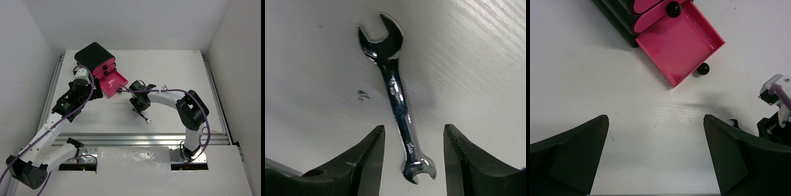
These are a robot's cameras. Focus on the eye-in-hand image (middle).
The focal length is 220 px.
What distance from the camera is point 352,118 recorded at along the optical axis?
0.589ft

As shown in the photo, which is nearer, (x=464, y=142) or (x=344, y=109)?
(x=464, y=142)

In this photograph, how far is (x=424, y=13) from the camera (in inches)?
5.14

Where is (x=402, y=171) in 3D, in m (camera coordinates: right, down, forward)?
(0.007, 0.069, 0.211)

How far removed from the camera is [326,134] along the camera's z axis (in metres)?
0.191

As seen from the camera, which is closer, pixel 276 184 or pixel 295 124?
pixel 276 184

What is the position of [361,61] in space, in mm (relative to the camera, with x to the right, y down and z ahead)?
(-23, -24, 152)

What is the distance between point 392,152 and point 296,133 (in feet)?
0.273

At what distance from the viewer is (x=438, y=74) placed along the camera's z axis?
15.2 centimetres

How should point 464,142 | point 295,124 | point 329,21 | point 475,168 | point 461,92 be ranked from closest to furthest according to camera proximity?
1. point 475,168
2. point 464,142
3. point 329,21
4. point 461,92
5. point 295,124

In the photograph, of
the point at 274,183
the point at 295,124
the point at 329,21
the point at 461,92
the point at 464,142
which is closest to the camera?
the point at 274,183

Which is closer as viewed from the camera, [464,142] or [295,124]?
[464,142]

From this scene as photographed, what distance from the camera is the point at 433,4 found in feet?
0.418

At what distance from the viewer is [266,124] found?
19.0 centimetres

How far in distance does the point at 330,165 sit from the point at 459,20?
0.349 feet

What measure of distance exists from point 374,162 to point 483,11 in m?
0.105

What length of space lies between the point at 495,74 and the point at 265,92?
0.168 m

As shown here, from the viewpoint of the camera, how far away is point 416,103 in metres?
0.167

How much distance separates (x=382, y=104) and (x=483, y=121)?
0.081 metres

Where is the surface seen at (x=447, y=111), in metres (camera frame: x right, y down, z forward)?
(0.040, 0.010, 0.169)

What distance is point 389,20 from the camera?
0.442 ft

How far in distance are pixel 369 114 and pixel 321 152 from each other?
6.4cm

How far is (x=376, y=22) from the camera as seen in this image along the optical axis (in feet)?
0.447
